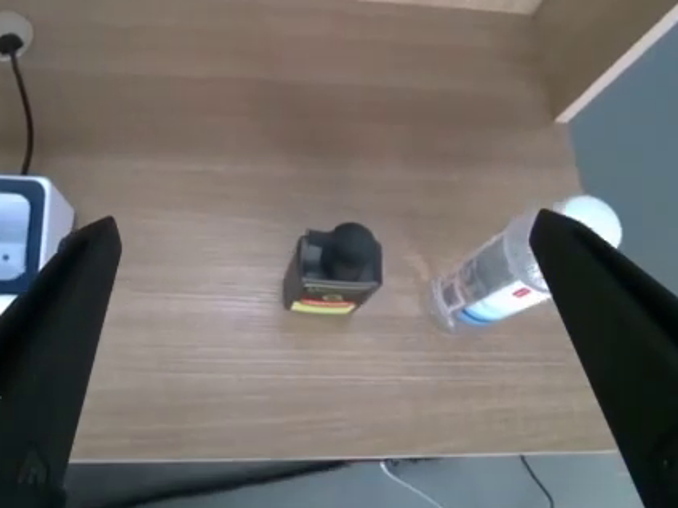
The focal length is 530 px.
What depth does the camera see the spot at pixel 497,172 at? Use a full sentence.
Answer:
The spot at pixel 497,172 lies at roughly 22.0 inches from the camera.
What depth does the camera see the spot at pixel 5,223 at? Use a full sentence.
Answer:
The spot at pixel 5,223 lies at roughly 14.7 inches from the camera.
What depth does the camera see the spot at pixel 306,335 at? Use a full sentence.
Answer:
The spot at pixel 306,335 lies at roughly 18.0 inches from the camera.
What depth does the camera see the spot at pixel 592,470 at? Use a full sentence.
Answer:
The spot at pixel 592,470 lies at roughly 49.1 inches from the camera.
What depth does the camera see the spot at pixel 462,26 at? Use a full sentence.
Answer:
The spot at pixel 462,26 lies at roughly 24.2 inches from the camera.
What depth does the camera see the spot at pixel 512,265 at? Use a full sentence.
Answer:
The spot at pixel 512,265 lies at roughly 13.9 inches from the camera.
